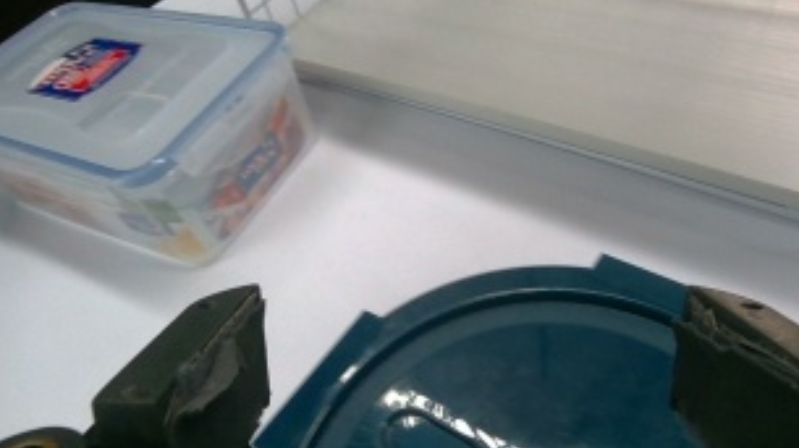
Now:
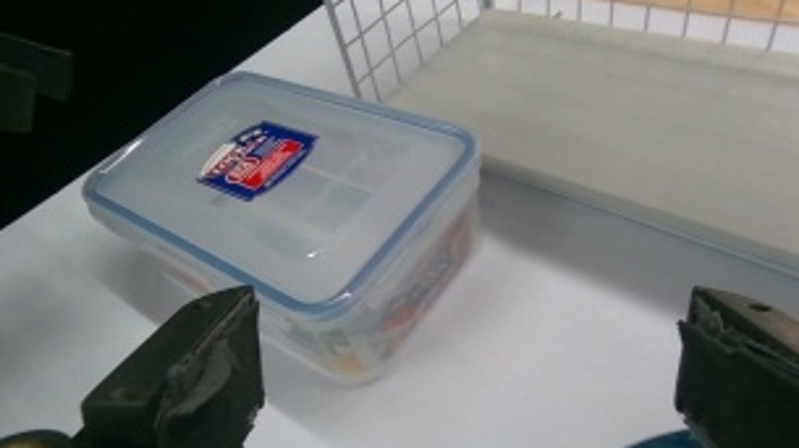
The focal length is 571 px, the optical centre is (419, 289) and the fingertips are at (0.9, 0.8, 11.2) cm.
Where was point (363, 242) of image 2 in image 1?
[177, 119]
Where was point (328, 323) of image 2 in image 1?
[148, 189]
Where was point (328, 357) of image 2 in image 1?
[167, 239]
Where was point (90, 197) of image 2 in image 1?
out of view
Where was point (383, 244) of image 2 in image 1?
[195, 118]
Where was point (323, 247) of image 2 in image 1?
[141, 128]
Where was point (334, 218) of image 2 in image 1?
[152, 105]
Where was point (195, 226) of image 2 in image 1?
[24, 127]
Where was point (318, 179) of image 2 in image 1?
[141, 77]
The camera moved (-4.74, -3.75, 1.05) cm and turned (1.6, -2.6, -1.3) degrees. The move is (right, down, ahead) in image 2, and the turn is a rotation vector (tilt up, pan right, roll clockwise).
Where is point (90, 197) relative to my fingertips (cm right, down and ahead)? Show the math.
Same point in image 1: out of view, so can't triangulate
Estimated depth ≈ 29.2 cm
Right of the camera ≈ -17.0 cm
Down from the camera ≈ -4.7 cm
From the fingertips = (right, down, depth) − fingertips = (-17.0, -4.7, 29.2) − (0.9, 0.8, 11.2) = (-17.9, -5.5, 18.0) cm
If I closed now, would that point be between the fingertips? no
